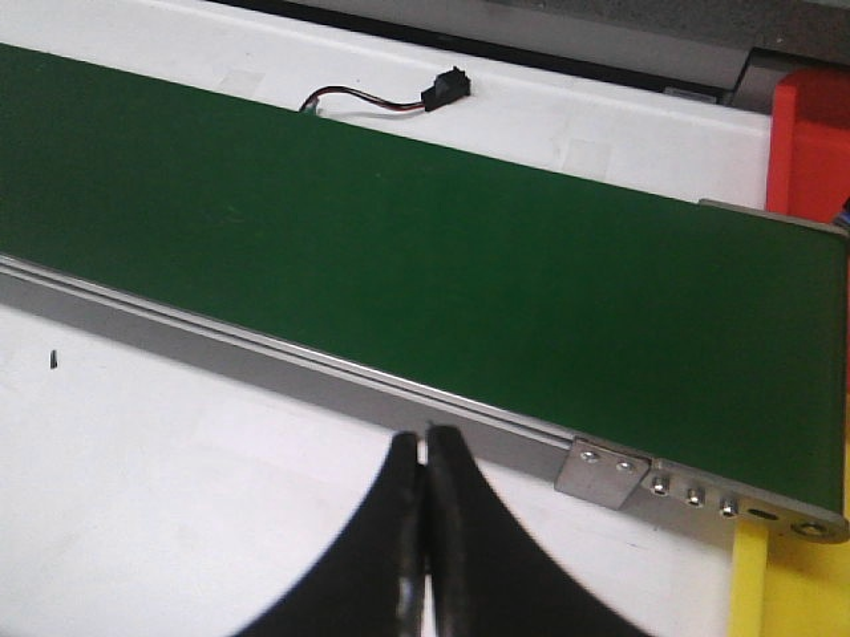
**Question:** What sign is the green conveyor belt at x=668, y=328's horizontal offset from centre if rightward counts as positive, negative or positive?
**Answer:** Positive.

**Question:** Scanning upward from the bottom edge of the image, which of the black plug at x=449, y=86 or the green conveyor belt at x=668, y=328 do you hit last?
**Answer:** The black plug.

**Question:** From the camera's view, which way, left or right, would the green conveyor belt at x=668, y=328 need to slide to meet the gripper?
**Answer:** Left.

